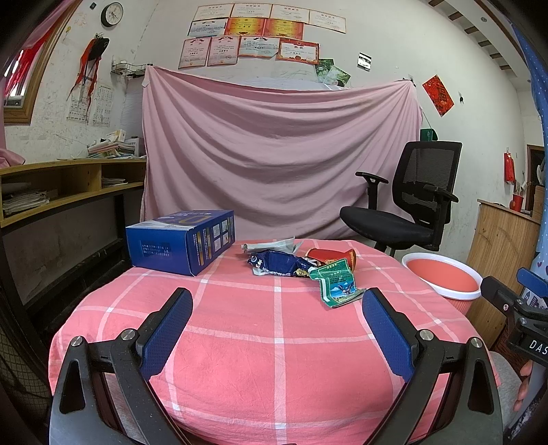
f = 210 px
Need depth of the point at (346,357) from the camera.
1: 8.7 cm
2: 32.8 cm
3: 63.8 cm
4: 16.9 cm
4
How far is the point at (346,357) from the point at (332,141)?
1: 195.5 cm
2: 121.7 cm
2
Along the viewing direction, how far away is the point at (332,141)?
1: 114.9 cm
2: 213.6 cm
1
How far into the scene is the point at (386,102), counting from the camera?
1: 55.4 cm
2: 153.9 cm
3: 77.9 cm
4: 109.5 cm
4
